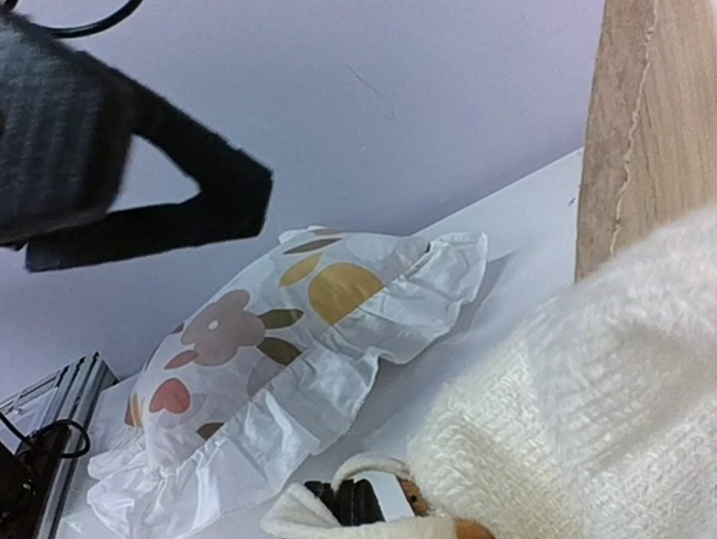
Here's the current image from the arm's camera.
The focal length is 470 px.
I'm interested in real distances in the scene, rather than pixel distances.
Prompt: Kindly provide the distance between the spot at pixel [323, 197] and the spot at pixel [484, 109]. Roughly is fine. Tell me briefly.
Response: 196mm or so.

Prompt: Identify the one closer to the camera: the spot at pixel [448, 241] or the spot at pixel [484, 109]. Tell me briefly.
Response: The nearer one is the spot at pixel [448, 241].

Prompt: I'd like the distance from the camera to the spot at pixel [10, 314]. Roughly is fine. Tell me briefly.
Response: That's 429mm.

